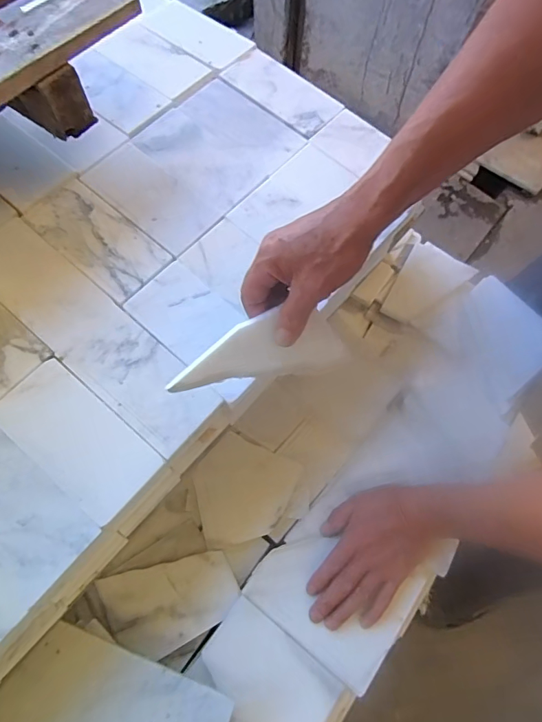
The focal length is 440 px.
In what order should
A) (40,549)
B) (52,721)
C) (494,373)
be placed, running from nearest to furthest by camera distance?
(40,549) < (52,721) < (494,373)

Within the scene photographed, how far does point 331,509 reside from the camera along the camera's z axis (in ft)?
1.707

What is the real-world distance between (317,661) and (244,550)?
13.3cm

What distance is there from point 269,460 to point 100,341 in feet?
0.843

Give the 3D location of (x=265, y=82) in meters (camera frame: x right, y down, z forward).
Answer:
(-0.007, -0.358, 0.566)

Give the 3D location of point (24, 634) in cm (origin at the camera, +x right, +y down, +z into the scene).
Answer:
(-21.5, 23.9, 38.4)

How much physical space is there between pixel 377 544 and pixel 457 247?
1208mm

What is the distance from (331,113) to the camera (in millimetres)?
549

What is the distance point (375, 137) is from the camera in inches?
21.00

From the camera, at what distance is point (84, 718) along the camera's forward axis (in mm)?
396

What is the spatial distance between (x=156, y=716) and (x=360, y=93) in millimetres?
1719

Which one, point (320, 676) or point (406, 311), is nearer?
point (320, 676)

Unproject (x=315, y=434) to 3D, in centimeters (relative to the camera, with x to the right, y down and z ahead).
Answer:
(5.9, 9.7, 58.1)

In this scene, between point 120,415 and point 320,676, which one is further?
point 320,676

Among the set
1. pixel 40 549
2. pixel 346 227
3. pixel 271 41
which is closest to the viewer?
pixel 346 227

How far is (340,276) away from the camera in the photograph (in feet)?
1.067

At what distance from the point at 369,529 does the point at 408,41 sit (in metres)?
1.441

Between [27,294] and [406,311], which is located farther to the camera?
[406,311]

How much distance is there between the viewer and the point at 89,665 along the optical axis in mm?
413

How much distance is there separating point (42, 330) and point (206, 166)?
0.257m

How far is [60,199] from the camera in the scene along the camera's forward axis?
0.481 meters

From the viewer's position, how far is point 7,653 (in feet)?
1.239

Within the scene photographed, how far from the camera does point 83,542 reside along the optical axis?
14.30 inches
